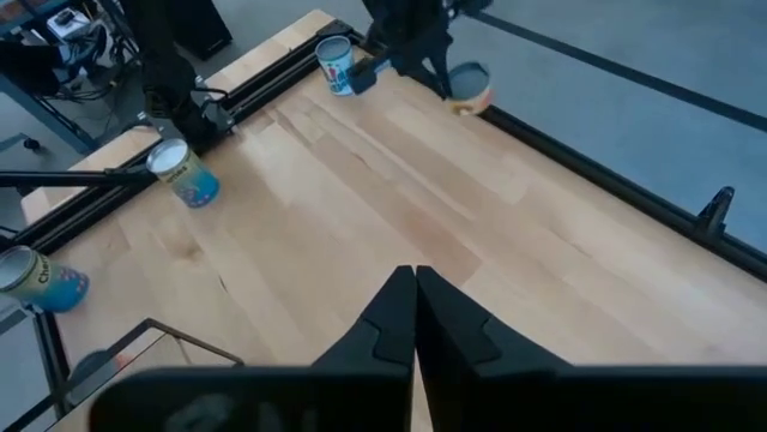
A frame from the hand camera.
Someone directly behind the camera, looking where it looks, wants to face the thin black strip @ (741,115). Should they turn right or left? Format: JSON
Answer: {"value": "right"}
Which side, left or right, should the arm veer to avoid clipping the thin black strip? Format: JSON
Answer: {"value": "left"}
